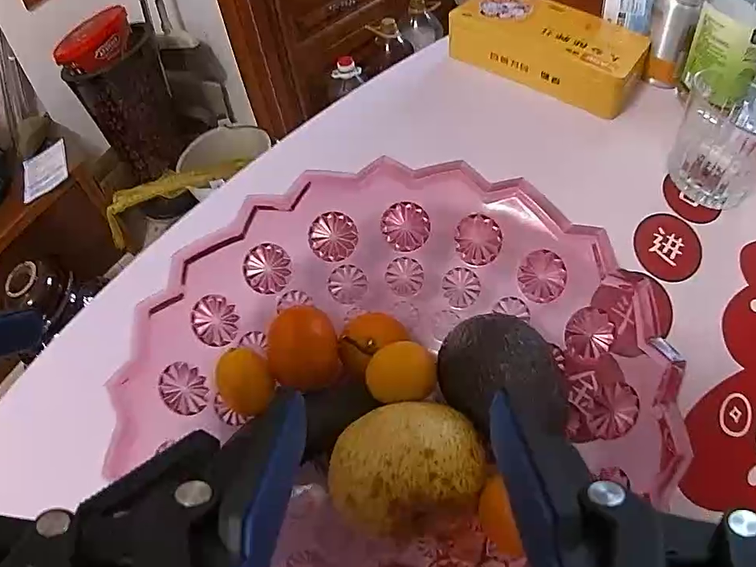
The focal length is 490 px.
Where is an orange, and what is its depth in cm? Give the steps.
Position in the image: (304, 361)
Edge pixels: (296, 307), (308, 391)
Apparent span = √((308 − 296)² + (391 − 307)²) = 85 px
Physical span ≈ 4.4 cm
Distance = focal length × physical span / apparent span = 490 × 4.4 / 85 = 25.4 cm
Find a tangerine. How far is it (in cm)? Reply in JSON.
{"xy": [241, 376], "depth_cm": 23.5}
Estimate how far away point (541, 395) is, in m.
0.204
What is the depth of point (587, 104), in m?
0.399
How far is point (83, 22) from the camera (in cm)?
100.9
